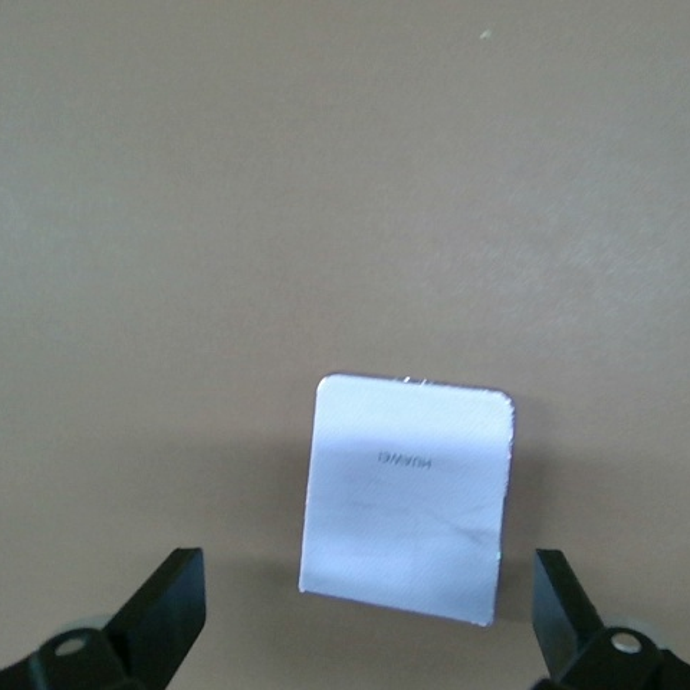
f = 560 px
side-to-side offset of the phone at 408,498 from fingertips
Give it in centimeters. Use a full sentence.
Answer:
The horizontal offset in the image from the tool tip to the phone at 408,498 is 1.2cm right.
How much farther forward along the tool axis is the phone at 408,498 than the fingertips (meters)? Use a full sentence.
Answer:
The approach-axis offset between the TCP and the phone at 408,498 is 0.039m.
